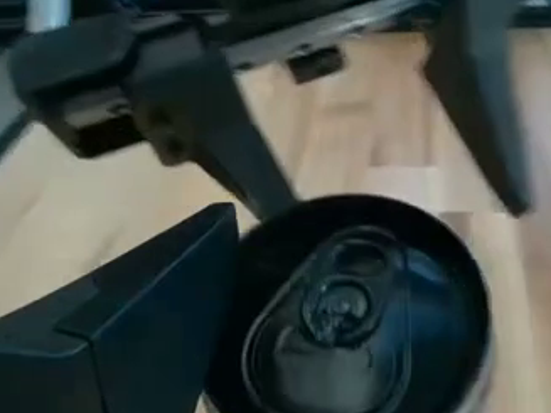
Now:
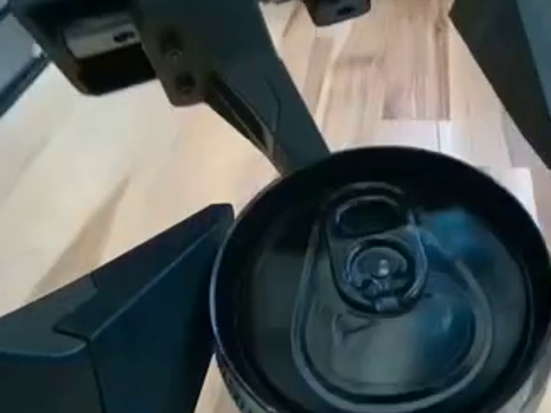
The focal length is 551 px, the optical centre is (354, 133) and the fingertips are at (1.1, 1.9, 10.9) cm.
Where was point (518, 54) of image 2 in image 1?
[478, 114]
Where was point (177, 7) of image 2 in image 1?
[165, 87]
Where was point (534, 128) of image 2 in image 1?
[498, 180]
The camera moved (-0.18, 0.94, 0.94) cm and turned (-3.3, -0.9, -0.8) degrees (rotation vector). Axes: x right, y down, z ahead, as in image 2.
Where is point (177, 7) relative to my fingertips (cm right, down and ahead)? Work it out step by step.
In image 1: (165, 87)
Lens distortion: small
Corrected for the turn = (165, 87) rotated by (3.3, 0.9, 0.8) degrees = (174, 53)
Disparity in y = 53 − 7 = 46 px
Pixels from centre = 53 − 133 = -80 px
Depth = (focal length × move down − pixels from centre × move ahead) ÷ disparity = (551 × 0.94 − (-80) × 0.94) ÷ 46 = (517.94 − (-75.2)) ÷ 46 = 593.14 ÷ 46 = 12.9 cm
Right of the camera = (x − centre x) × depth ÷ focal length = (177 − 354) × 12.9 ÷ 551 = -4.1 cm
Down from the camera = (y − centre y) × depth ÷ focal length = (7 − 133) × 12.9 ÷ 551 = -2.9 cm
From the fingertips = (right, down, depth) − fingertips = (-4.1, -2.9, 12.9) − (1.1, 1.9, 10.9) = (-5.2, -4.8, 2.0) cm
Between the fingers? no
